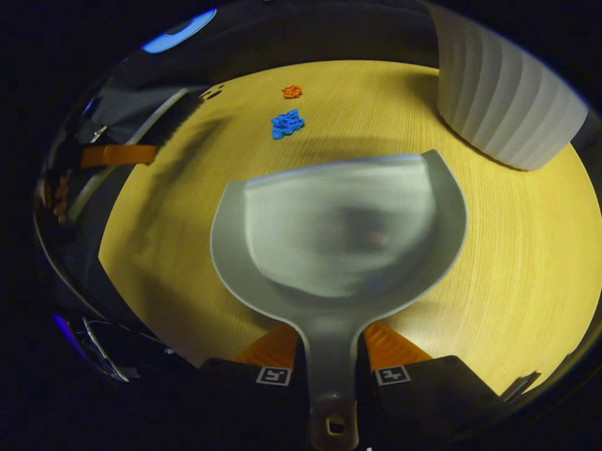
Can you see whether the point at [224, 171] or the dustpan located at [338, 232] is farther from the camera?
point at [224, 171]
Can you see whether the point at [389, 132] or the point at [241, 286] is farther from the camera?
point at [389, 132]
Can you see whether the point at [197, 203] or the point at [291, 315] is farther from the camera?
point at [197, 203]
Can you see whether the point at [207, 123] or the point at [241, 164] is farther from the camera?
point at [207, 123]
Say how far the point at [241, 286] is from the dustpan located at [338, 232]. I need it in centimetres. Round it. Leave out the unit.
9
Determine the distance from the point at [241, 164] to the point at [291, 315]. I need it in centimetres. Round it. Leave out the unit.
21
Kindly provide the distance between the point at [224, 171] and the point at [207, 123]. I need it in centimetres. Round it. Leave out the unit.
21
